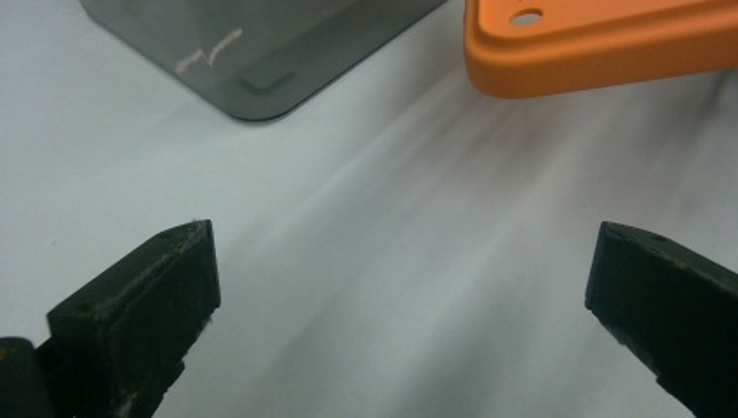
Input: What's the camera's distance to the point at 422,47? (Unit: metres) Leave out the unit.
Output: 0.212
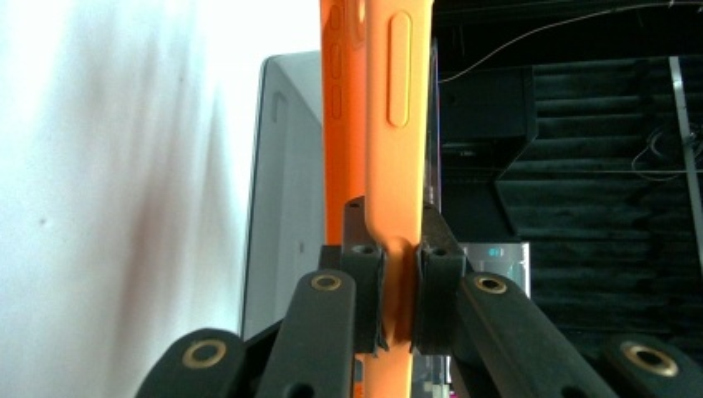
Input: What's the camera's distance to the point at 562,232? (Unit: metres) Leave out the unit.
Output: 1.854
